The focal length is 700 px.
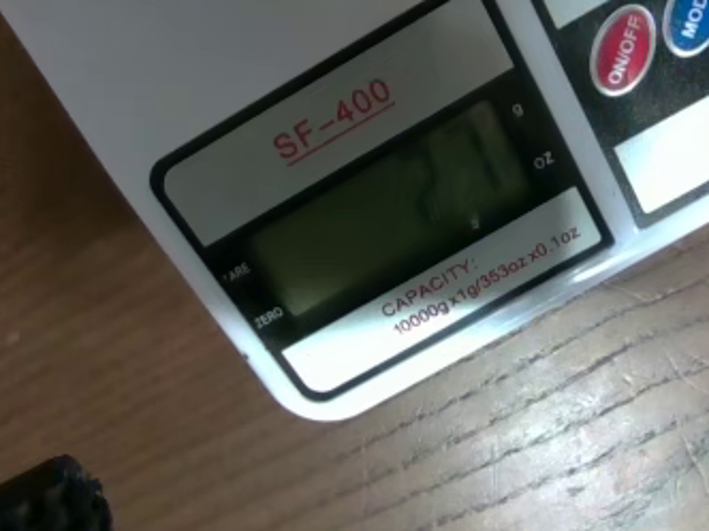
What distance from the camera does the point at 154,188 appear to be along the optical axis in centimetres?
12.6

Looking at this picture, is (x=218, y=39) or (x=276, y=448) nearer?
(x=218, y=39)

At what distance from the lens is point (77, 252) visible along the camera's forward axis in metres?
0.153

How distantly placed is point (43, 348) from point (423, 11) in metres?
0.108

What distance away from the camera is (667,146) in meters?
0.122

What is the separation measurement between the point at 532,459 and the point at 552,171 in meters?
0.070

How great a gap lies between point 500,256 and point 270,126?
0.158ft

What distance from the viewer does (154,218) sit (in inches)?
5.05

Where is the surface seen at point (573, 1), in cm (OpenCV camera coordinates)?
(3.7, -4.5, 11.4)

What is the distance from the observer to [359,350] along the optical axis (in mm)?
136

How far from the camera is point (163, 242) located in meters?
0.130

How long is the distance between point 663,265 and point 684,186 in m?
0.025

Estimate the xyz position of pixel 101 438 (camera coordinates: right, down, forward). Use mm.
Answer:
(-56, 39, 163)

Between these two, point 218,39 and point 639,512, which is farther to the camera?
point 639,512

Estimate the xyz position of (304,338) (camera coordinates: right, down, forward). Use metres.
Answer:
(-0.009, 0.014, 0.135)

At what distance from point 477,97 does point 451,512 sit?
0.096 m

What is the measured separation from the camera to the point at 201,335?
155 millimetres

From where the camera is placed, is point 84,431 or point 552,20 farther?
point 84,431

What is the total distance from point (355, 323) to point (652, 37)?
2.95 inches

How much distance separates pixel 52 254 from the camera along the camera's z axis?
0.154 metres

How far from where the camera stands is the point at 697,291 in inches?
5.68
